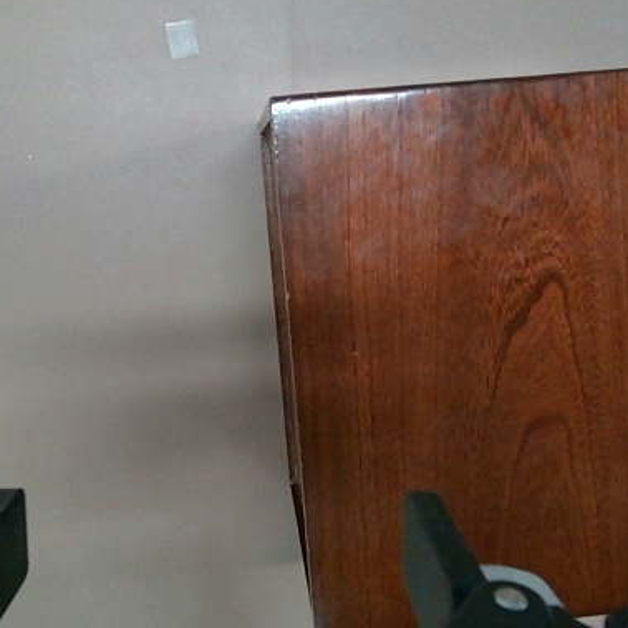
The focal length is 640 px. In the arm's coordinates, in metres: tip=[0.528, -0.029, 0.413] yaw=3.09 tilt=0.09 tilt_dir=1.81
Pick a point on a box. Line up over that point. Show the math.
Box: at (501, 338)
Where the gripper would land: (233, 254)
Gap right in the picture: about 0.160 m
Gap up in the picture: about -0.023 m
Picture right, in the arm's axes = (cos(yaw), sin(yaw)) = (cos(3.09), sin(3.09)) = (-0.999, 0.052)
Picture up, in the arm's axes = (-sin(yaw), cos(yaw)) = (-0.052, -0.999)
Move = gap right * picture right + gap up * picture up = 0.160 * (-0.999, 0.052) + (-0.023) * (-0.052, -0.999) = (-0.159, 0.031) m
Goal = tip + move = (0.528, -0.029) + (-0.159, 0.031) = (0.369, 0.002) m
Length of the move = sqrt((-0.159)^2 + 0.031^2) = 0.162 m
Lined up before the move (within 0.02 m)? 0.162 >= 0.02, so no
